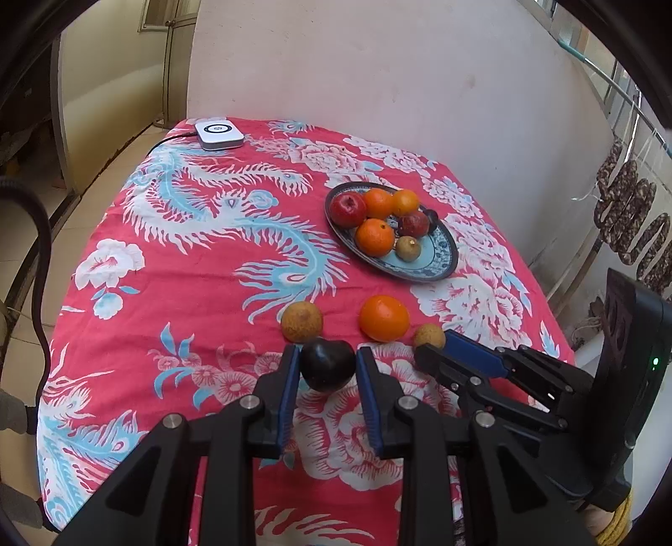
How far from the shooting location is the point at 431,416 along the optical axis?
70 mm

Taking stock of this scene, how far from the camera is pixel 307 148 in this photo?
0.346m

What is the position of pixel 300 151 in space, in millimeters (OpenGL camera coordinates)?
(-34, 195, -332)

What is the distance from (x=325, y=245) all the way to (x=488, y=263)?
0.724 ft

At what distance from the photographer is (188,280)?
0.538 ft

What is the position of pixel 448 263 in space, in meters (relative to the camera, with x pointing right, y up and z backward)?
(0.125, 0.024, -0.239)

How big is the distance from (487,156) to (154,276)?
693mm

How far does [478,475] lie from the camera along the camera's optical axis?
4.8 cm

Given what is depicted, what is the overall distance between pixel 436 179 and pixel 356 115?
0.635 ft

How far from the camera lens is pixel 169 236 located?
182 millimetres

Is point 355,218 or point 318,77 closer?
point 355,218

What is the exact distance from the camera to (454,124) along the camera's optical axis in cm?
41.8

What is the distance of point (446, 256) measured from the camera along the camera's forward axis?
0.249 meters

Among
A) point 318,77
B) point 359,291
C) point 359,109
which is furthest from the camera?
point 359,109

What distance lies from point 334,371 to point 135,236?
0.194m

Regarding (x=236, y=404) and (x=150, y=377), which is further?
(x=150, y=377)

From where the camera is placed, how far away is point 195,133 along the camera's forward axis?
287mm
